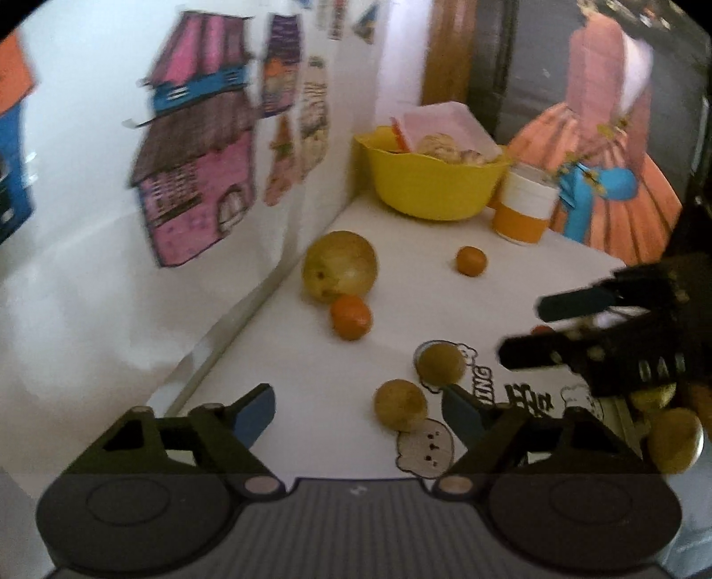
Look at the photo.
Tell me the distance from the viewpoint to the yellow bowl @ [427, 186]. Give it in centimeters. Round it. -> 36 centimeters from the camera.
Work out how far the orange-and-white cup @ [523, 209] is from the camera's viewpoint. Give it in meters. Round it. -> 0.38 meters, roughly.
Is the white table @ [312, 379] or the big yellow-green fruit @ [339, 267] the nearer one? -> The white table is closer.
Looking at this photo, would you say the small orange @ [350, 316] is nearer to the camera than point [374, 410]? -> no
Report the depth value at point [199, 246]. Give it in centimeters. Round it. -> About 14 centimeters.
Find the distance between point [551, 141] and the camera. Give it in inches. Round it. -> About 23 inches.
